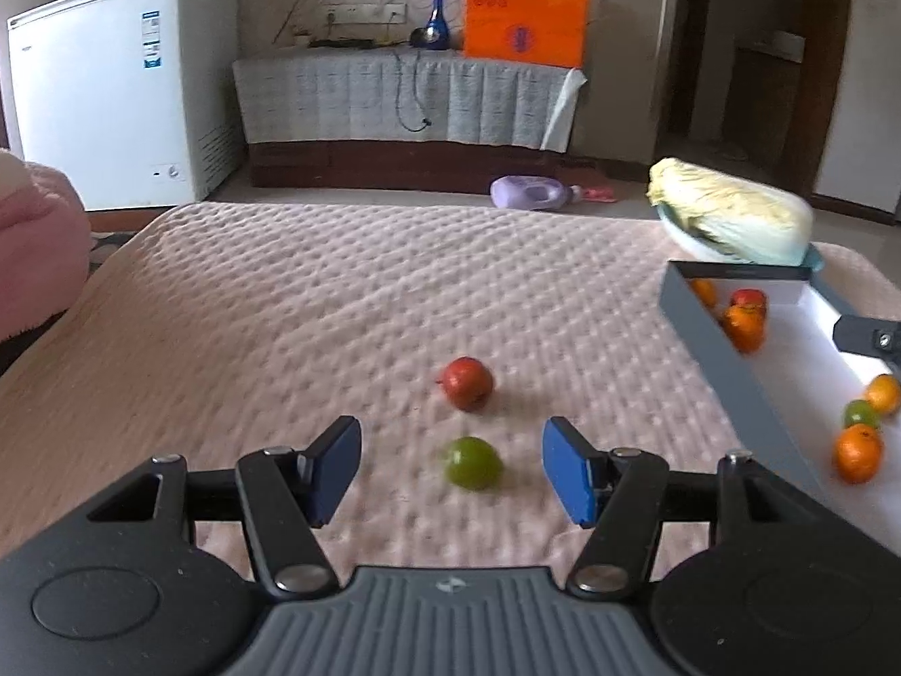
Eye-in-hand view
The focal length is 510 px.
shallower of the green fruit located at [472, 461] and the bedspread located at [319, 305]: green fruit
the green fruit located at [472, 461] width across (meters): 0.031
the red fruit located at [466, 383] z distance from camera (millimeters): 292
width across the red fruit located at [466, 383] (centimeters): 3.3
